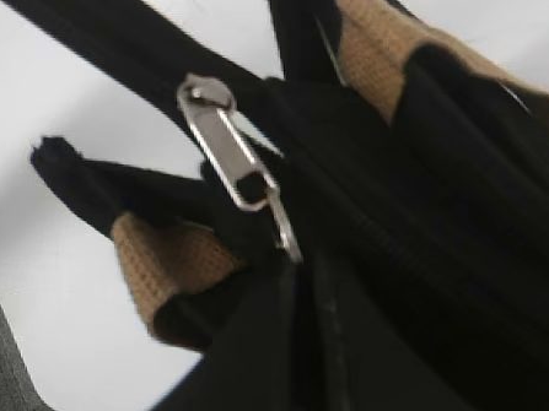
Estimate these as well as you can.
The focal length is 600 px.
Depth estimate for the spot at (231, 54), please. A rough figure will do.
40 centimetres
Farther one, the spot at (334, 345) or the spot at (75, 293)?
the spot at (75, 293)
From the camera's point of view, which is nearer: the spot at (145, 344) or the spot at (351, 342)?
the spot at (351, 342)
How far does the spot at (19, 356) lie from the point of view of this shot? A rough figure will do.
42 centimetres
